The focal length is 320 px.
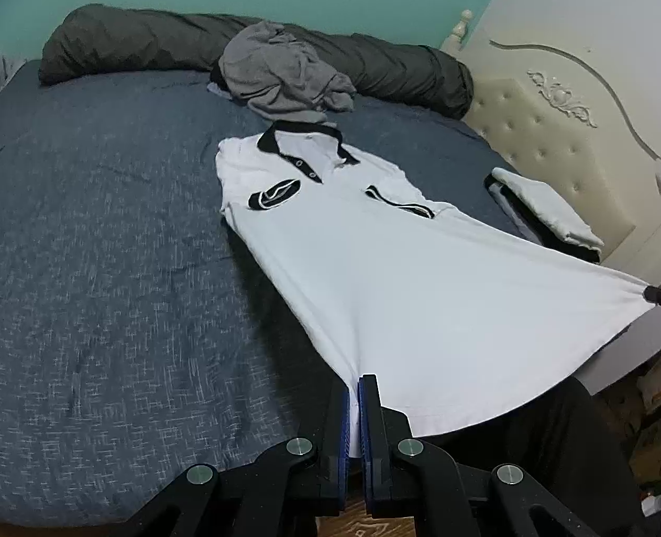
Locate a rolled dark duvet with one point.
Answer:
(142, 44)

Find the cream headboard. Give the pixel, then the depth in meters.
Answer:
(561, 149), 0.891 meters

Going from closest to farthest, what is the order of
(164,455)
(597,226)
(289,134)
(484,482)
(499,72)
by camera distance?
(484,482)
(164,455)
(289,134)
(597,226)
(499,72)

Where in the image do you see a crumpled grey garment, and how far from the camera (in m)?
(283, 70), 0.801 m

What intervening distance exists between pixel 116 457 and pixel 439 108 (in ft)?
4.963

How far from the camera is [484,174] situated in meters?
0.987

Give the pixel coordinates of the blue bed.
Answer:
(89,264)

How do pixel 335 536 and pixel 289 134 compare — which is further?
pixel 289 134

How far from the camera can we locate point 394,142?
0.934 m

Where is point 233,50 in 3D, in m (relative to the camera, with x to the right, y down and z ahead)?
(-0.315, -0.692, 0.819)

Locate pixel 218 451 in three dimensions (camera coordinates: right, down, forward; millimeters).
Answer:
(-111, 171, 259)

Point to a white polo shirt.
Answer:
[404, 275]

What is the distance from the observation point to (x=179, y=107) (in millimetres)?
688

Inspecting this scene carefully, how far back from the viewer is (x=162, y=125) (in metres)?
0.610

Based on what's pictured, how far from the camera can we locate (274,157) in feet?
2.046

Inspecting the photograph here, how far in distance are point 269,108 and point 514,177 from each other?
0.723m

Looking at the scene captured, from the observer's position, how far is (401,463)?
0.227ft

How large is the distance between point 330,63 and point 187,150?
76.4 centimetres

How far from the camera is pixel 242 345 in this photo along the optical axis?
34.8 cm

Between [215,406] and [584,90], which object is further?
[584,90]

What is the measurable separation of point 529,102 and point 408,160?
2.179 ft

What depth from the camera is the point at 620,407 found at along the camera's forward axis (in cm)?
114.7
